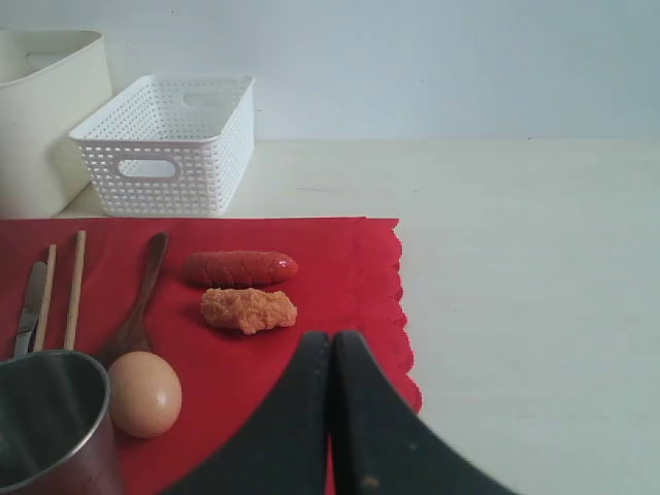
**How far must the end effector move forward until its tips are level with the red cloth at <340, 249>?**
approximately 31.6 cm

**Which ways, and how much each, should the gripper shift so its fingertips land on the egg at <142, 392>?**
left by 10.5 cm, down by 11.5 cm, forward by 14.0 cm

**Relative to the gripper, how far over to the left or right is the red cloth at <340, 249>?**
right by 1.4 cm

